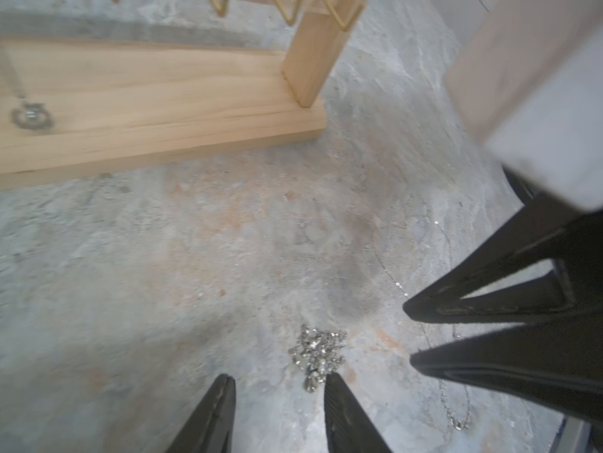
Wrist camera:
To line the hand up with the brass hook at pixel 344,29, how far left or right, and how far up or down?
Right: 43 mm, then up: 128 mm
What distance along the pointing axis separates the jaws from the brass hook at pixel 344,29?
145 mm
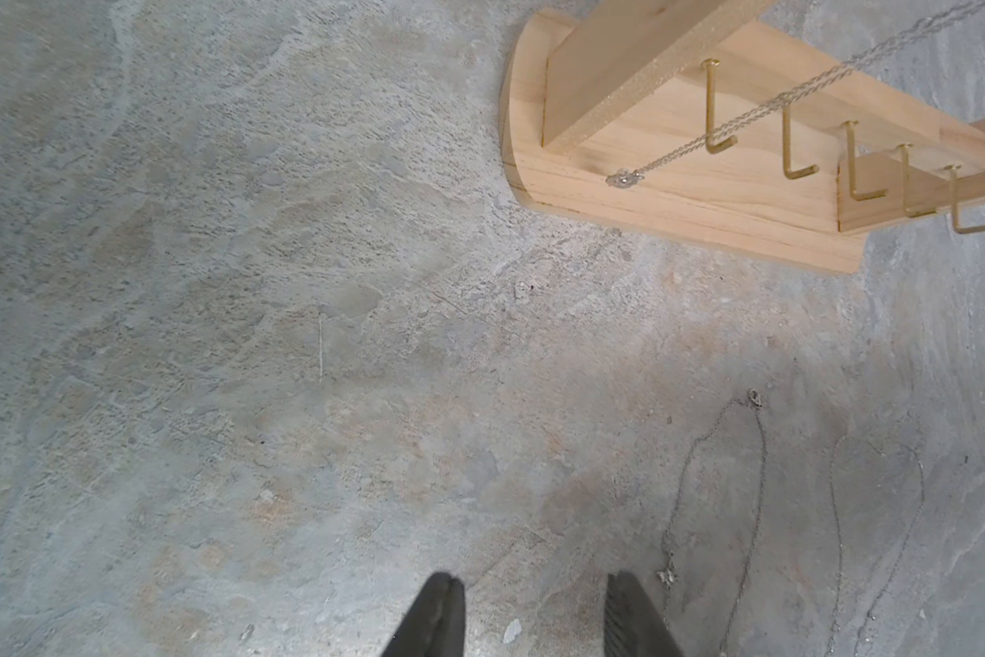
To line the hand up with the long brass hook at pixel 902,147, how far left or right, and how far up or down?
Right: 164 mm, then up: 33 mm
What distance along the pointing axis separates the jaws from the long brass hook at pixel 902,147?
175 mm
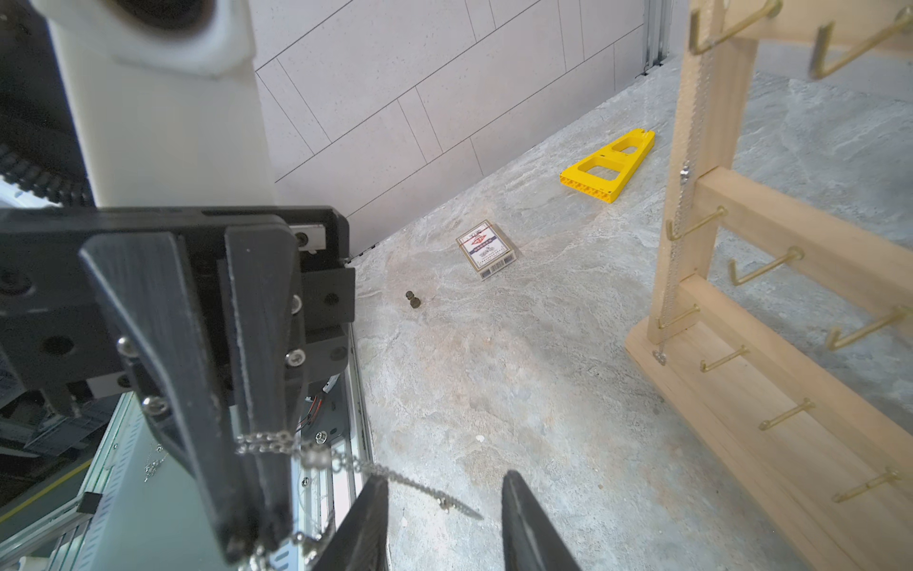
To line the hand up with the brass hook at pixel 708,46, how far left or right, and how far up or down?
Right: 99 mm, then up: 114 mm
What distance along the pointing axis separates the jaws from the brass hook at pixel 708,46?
87 mm
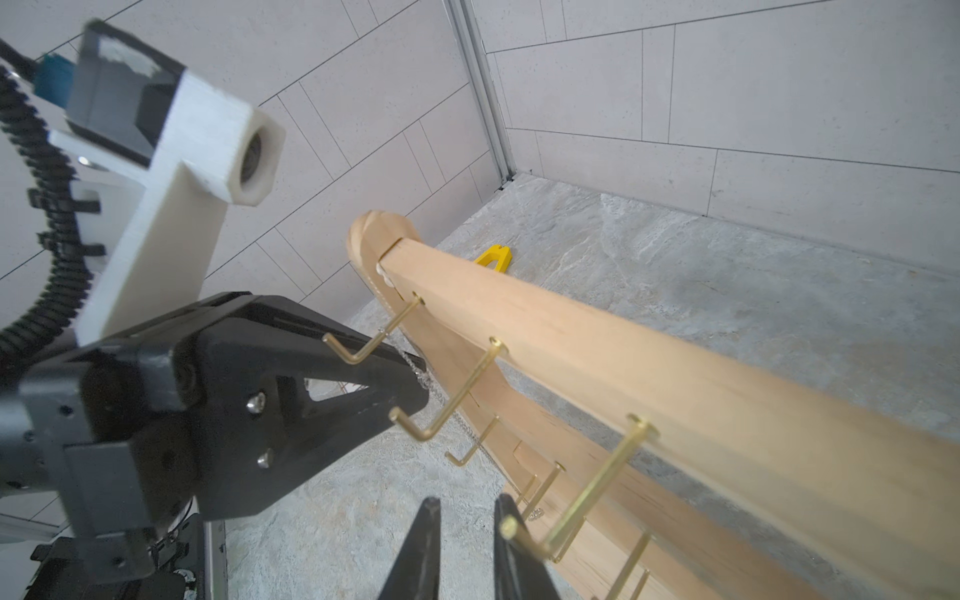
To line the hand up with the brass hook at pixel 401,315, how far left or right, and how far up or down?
Left: 25 mm, then up: 31 mm
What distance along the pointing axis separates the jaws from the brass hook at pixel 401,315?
53 mm
